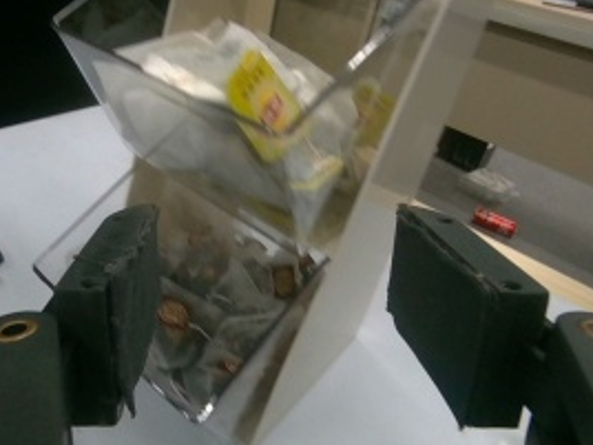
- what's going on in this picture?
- a gripper with two dark jaws is facing a tilted stand with clear bins that hold tea bags and other small packets.
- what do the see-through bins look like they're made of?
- they look like clear plastic.
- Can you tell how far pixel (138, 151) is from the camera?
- 0.244 metres.
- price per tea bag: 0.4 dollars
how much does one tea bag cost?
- 0.4 dollars
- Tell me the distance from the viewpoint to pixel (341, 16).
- 0.247 metres.
